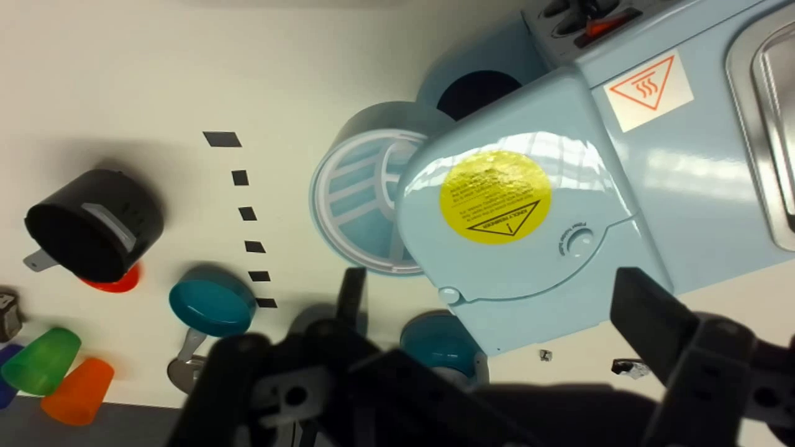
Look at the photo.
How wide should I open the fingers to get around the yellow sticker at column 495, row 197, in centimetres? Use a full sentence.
The yellow sticker at column 495, row 197 has a width of 6.4 centimetres.

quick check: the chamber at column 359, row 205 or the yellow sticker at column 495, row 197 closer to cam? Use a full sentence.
Depth-wise, of the chamber at column 359, row 205 and the yellow sticker at column 495, row 197, the nearer is the yellow sticker.

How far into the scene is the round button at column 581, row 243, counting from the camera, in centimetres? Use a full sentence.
From where the picture was taken, the round button at column 581, row 243 is about 27.7 centimetres away.

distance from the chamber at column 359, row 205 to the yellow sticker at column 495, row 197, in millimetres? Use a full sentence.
distance from the chamber at column 359, row 205 to the yellow sticker at column 495, row 197 is roughly 107 millimetres

